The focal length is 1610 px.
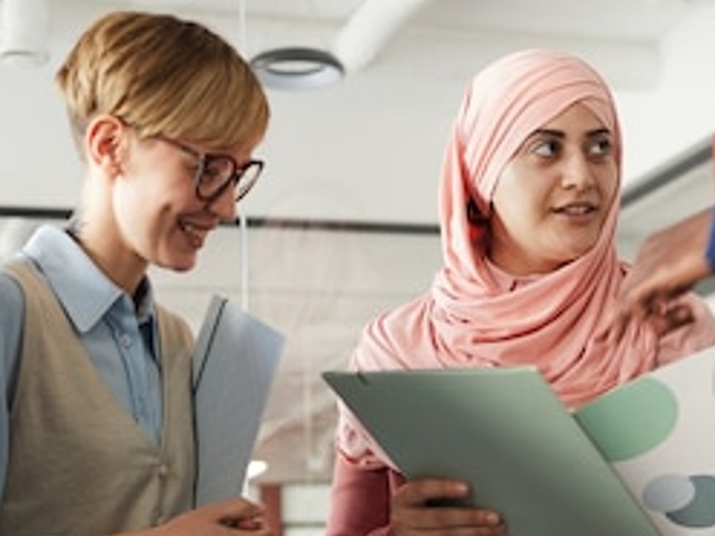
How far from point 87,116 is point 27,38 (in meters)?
0.44

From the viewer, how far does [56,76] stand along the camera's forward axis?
80.5 inches

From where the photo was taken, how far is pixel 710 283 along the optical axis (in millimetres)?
2691

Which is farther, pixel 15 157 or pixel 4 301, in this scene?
pixel 15 157

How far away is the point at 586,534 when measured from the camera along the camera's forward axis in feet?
5.67

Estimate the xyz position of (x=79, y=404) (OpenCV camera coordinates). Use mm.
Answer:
(-283, 139, 1644)

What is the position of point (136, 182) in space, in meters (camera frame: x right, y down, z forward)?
(-0.24, -0.09, 1.78)

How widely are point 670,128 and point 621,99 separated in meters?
0.10

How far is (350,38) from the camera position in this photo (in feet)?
8.24

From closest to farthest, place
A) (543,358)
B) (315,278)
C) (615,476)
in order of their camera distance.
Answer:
1. (615,476)
2. (543,358)
3. (315,278)

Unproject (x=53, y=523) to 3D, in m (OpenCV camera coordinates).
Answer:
(-0.31, 0.26, 1.62)

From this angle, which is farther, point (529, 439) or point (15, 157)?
point (15, 157)

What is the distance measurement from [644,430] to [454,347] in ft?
1.70

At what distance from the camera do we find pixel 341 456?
208cm

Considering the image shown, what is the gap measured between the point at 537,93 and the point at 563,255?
22 centimetres

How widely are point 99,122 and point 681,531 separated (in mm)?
775

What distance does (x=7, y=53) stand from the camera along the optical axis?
87.0 inches

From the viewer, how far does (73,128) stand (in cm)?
189

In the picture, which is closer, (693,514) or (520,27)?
(693,514)

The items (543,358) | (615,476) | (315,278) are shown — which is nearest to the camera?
(615,476)

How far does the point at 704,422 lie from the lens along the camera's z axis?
5.11 ft

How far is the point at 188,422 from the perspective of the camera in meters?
1.78

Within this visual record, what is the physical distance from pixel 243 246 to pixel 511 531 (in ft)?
2.28
